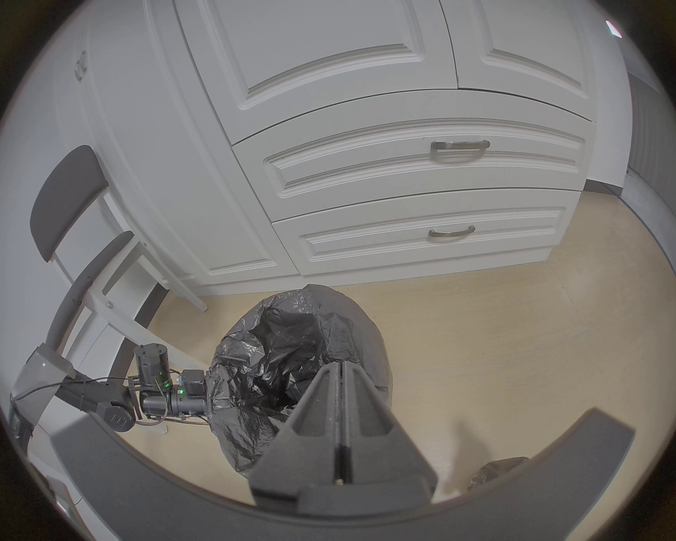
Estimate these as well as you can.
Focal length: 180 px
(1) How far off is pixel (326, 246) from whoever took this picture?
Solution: I'd estimate 43.7 cm.
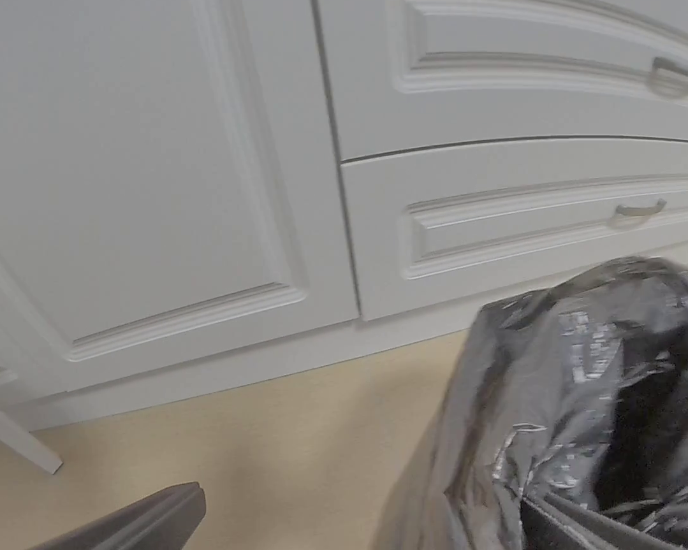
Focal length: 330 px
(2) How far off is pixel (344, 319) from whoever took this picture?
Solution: I'd estimate 37.2 cm.
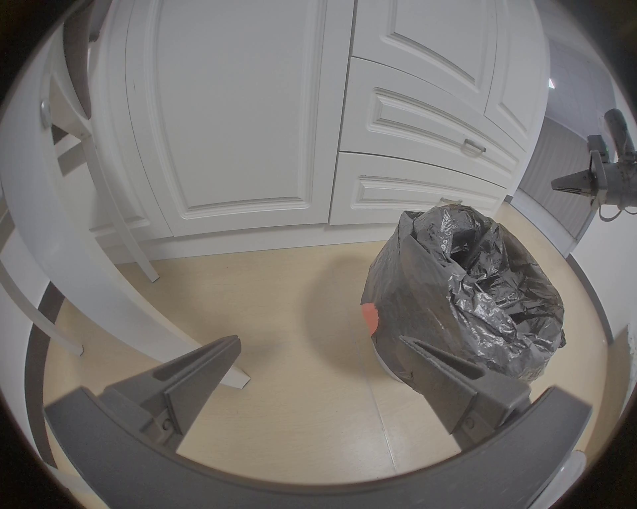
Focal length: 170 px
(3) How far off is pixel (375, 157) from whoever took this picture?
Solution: I'd estimate 33.0 cm.
